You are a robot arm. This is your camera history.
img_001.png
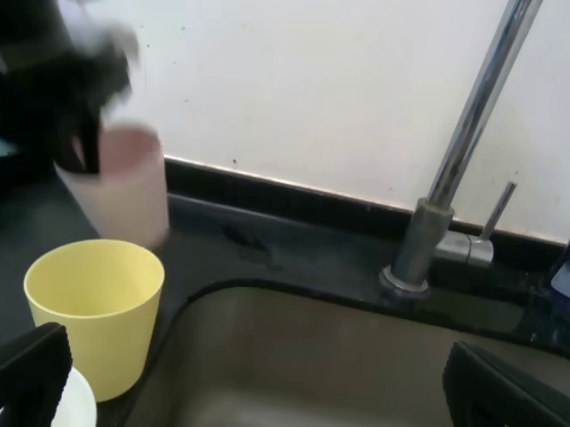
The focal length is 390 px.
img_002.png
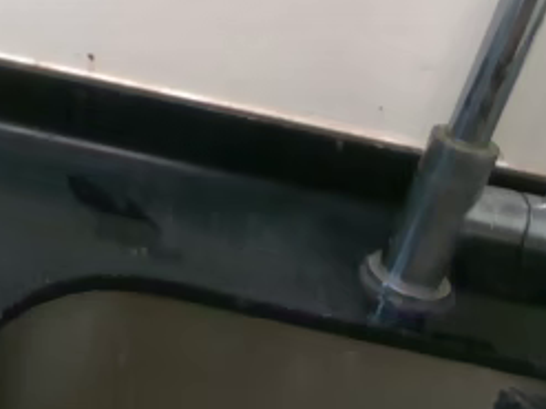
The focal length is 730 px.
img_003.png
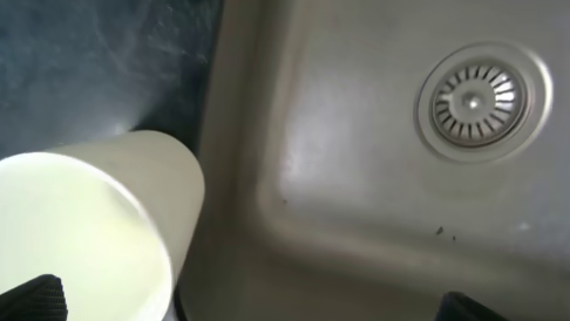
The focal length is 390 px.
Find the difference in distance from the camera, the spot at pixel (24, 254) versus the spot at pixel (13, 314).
Approx. 50 millimetres
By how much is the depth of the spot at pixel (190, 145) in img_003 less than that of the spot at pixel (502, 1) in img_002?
177 millimetres
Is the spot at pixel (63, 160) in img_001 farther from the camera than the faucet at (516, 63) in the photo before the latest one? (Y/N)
N
